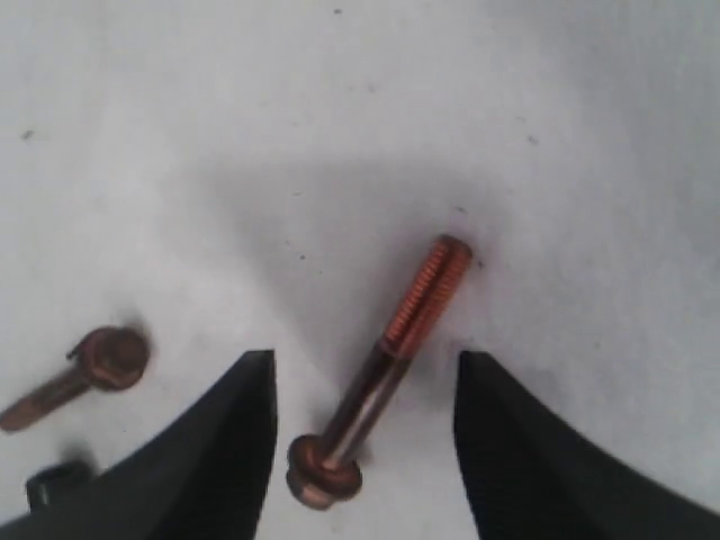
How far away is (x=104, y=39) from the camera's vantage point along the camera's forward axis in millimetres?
144

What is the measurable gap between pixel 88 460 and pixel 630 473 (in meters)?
0.161

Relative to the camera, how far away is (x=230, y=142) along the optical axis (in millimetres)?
135

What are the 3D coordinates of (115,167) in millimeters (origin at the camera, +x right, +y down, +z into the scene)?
(-66, -21, 151)

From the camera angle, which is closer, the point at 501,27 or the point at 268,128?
the point at 501,27

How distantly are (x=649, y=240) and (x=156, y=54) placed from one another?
4.68 inches

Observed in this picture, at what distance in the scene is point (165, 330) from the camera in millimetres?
154

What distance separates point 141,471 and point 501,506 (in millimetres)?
55

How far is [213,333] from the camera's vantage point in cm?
14.7

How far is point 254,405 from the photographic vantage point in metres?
0.097

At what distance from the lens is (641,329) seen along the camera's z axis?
0.107 meters

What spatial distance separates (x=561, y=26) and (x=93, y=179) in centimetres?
12.4

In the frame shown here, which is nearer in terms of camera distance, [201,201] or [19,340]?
[201,201]

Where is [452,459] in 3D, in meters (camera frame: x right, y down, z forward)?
(0.021, 0.048, 0.127)

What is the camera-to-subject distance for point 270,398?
11.0 centimetres

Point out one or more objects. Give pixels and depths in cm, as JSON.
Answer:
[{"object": "copper bolt", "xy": [388, 377], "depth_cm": 12.3}]

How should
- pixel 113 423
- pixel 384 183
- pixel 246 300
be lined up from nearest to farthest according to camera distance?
pixel 384 183
pixel 246 300
pixel 113 423

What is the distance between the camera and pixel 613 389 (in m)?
0.111
